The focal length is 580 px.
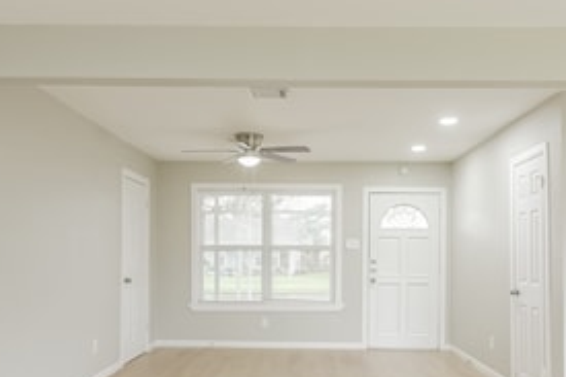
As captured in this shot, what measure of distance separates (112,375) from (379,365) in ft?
9.45

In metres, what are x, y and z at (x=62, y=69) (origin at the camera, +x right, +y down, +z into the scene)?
(-1.19, -0.63, 3.29)

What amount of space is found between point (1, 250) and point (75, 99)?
143 centimetres

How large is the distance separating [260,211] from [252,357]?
1.98 meters

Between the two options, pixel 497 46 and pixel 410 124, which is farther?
pixel 410 124

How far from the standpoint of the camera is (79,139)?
17.1 feet

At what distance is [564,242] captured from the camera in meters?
4.15

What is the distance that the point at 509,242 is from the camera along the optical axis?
5.33 meters

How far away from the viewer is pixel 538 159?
15.3ft

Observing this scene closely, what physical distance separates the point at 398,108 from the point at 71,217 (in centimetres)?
289

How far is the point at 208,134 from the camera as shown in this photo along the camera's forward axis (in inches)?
240

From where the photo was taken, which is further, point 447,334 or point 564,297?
point 447,334

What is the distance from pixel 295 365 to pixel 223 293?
1.78 metres

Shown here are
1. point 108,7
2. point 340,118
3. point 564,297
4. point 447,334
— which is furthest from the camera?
point 447,334

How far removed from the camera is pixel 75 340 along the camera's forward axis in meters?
4.98

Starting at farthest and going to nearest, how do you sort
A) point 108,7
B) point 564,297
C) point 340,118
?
point 340,118 > point 564,297 > point 108,7

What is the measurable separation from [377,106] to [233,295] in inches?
152

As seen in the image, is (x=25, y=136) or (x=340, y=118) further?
(x=340, y=118)

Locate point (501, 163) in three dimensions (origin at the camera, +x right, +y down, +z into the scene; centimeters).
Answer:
(212, -22, 568)

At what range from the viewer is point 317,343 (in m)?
7.57

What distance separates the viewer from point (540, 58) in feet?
10.6

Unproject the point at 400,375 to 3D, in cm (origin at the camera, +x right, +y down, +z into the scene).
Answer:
(121, 194, 582)

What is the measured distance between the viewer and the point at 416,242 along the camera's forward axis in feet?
25.1
